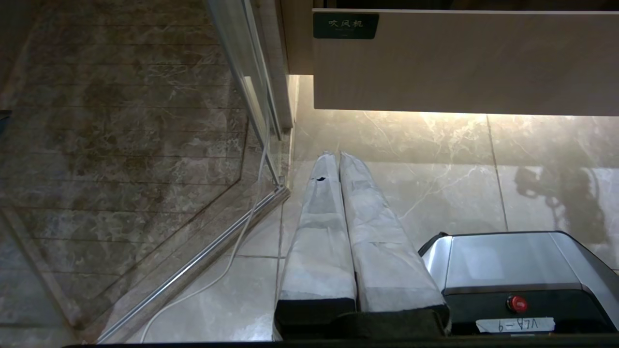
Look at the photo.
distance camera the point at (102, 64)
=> That's 38.4 in.
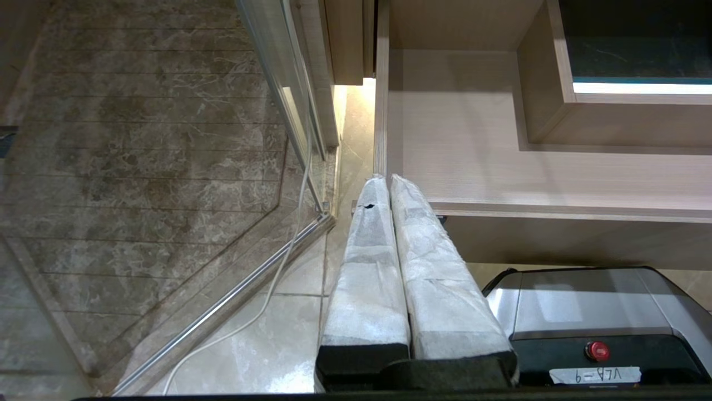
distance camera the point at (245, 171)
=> That's 34.0 in.
